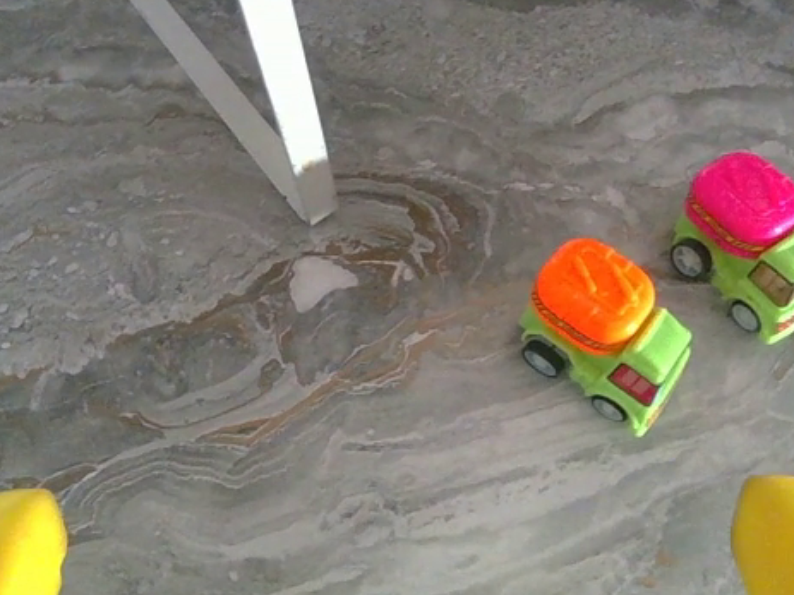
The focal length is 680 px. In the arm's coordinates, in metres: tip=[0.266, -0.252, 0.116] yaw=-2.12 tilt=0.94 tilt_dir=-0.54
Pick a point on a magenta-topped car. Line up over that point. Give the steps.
Magenta-topped car: at (755, 237)
Going straight down, the gripper lands at: (393, 572)
Error right in the image ≈ 0.102 m
Error up in the image ≈ 0.084 m
Image right, in the arm's axes = (cos(yaw), sin(yaw)) = (cos(-2.12), sin(-2.12)) = (-0.522, -0.853)
Image up, in the arm's axes = (-sin(yaw), cos(yaw)) = (0.853, -0.522)
Move = error right · image right + error up · image up = 0.102 · (-0.522, -0.853) + 0.084 · (0.853, -0.522) = (0.018, -0.131) m
New position = tip + move = (0.266, -0.252) + (0.018, -0.131) = (0.284, -0.383) m
Length of the move = √(0.018² + (-0.131)²) = 0.132 m
Lined up before the move (within 0.02 m)? 0.132 ≥ 0.02, so no
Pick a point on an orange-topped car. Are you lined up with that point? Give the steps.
Orange-topped car: at (606, 331)
Going straight down, the gripper lands at: (393, 572)
Error right in the image ≈ 0.055 m
Error up in the image ≈ 0.055 m
Image right, in the arm's axes = (cos(yaw), sin(yaw)) = (cos(-2.12), sin(-2.12)) = (-0.522, -0.853)
Image up, in the arm's axes = (-sin(yaw), cos(yaw)) = (0.853, -0.522)
Move = error right · image right + error up · image up = 0.055 · (-0.522, -0.853) + 0.055 · (0.853, -0.522) = (0.018, -0.076) m
New position = tip + move = (0.266, -0.252) + (0.018, -0.076) = (0.284, -0.328) m
Length of the move = √(0.018² + (-0.076)²) = 0.078 m
Lined up (within 0.02 m)? 0.078 ≥ 0.02, so no
